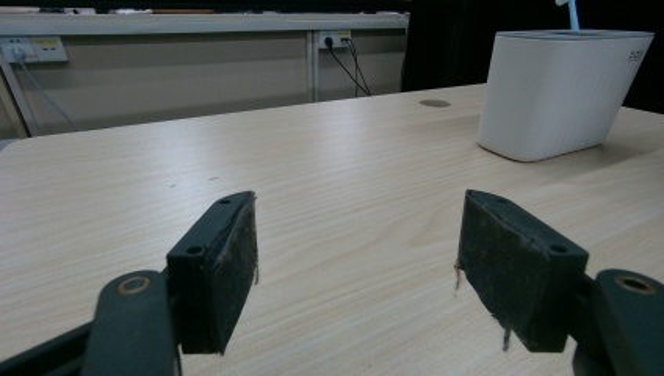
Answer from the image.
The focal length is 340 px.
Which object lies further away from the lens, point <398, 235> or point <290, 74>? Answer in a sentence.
Seen from the camera, of point <398, 235> and point <290, 74> the further one is point <290, 74>.

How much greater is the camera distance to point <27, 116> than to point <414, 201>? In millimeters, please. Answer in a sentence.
The front-to-back separation from point <414, 201> back to point <27, 116> is 907 mm.

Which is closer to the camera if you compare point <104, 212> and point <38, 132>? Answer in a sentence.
In the comparison between point <104, 212> and point <38, 132>, the closer to the camera is point <104, 212>.

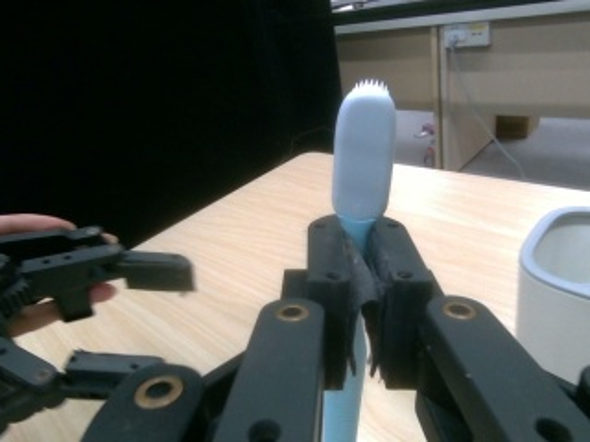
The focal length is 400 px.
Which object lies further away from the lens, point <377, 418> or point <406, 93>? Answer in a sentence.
Seen from the camera, of point <377, 418> and point <406, 93> the further one is point <406, 93>.

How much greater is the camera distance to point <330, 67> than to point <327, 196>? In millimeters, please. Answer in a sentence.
The front-to-back separation from point <327, 196> back to point <330, 67> is 766 mm.

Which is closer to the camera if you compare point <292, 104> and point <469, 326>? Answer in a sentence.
In the comparison between point <292, 104> and point <469, 326>, the closer to the camera is point <469, 326>.

